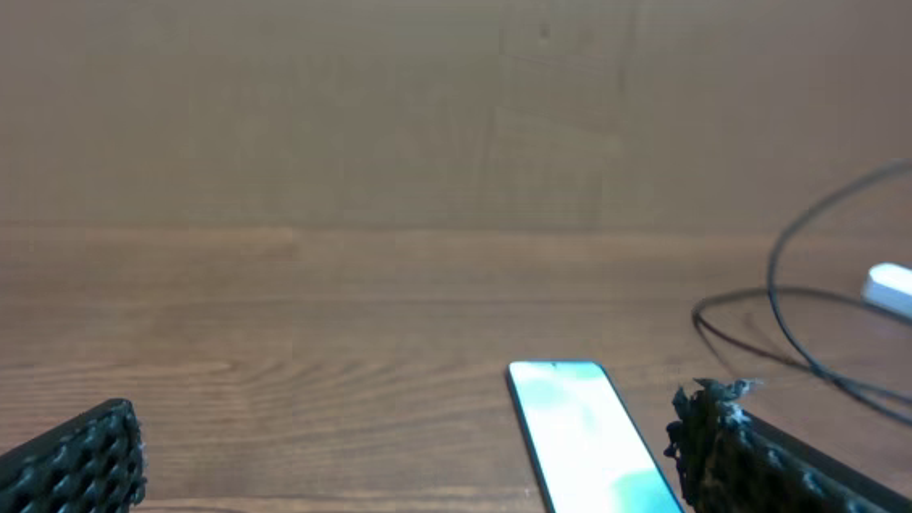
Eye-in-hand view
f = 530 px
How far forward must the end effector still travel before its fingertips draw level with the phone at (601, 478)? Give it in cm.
approx. 14.9 cm
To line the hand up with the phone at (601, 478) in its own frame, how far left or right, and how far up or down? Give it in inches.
4.8 in right, 7.6 in down
